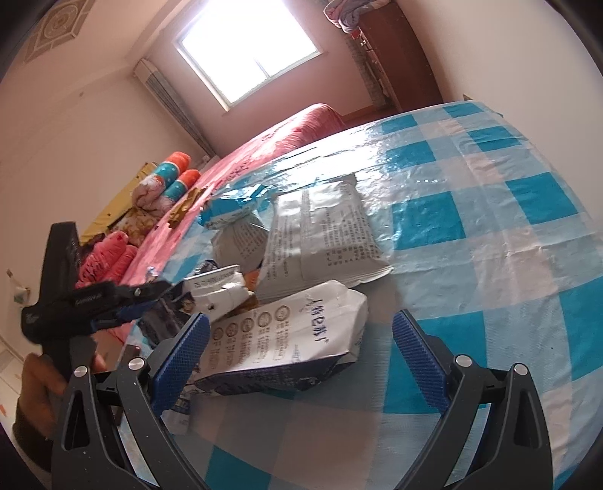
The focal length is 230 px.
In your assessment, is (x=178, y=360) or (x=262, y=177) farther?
(x=262, y=177)

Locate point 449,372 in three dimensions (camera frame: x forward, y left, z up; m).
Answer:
(0.061, -0.051, -0.043)

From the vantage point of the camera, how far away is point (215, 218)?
0.853 feet

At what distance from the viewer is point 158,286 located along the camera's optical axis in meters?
0.186

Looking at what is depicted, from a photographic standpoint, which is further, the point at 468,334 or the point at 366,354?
the point at 366,354

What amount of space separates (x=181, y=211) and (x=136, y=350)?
1.103 meters

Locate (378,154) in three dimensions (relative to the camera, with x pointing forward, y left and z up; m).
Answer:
(0.269, -0.095, 0.122)

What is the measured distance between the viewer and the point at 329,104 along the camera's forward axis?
2.261m

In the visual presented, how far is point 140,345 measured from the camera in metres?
0.267

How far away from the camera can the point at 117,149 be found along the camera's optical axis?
192.2 cm

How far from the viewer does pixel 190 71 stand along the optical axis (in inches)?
81.81

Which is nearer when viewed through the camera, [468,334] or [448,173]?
[468,334]

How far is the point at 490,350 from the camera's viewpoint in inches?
3.30

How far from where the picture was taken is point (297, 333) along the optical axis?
12.9 cm

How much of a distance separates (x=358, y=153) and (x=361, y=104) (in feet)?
8.082

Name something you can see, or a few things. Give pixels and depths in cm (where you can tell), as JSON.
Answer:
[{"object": "grey pouch", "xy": [324, 241], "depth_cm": 17.0}, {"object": "bright window", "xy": [245, 49]}]

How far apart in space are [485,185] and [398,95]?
57.55 inches

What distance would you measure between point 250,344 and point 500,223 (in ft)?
0.637
